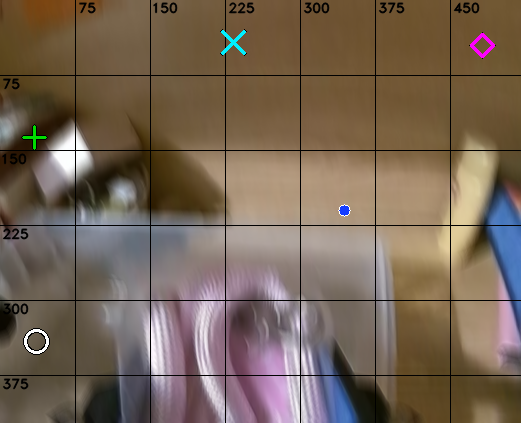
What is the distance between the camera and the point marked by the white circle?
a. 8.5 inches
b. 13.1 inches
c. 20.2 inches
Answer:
a
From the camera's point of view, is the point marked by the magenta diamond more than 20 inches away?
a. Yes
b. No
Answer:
b
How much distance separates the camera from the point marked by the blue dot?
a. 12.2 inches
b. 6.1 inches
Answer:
a
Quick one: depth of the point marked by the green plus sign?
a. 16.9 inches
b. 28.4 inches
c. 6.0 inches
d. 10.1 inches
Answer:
d
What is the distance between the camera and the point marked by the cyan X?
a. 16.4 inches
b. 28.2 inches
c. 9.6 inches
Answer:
c
